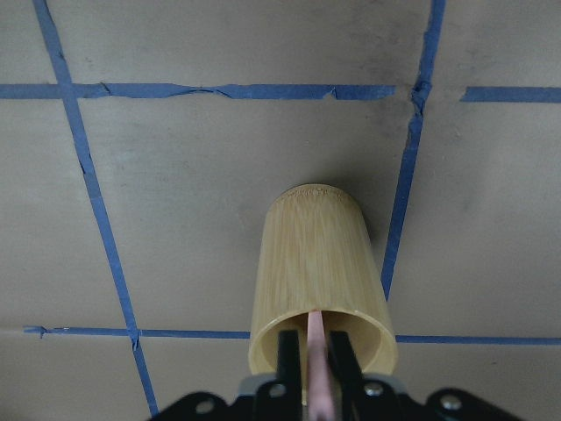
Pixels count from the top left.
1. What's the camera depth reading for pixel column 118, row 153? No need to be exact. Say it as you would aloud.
twenty-nine centimetres
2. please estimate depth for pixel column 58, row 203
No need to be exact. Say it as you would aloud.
thirty-two centimetres
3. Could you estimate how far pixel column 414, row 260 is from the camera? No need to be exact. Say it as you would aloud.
thirty-four centimetres
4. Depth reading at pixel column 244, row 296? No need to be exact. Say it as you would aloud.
thirty-seven centimetres
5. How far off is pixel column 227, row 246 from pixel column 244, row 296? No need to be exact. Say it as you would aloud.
six centimetres
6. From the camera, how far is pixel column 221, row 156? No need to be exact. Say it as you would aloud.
twenty-nine centimetres
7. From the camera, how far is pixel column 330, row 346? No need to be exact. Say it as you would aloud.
fourteen centimetres
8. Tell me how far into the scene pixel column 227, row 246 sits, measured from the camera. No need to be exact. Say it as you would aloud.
thirty-four centimetres
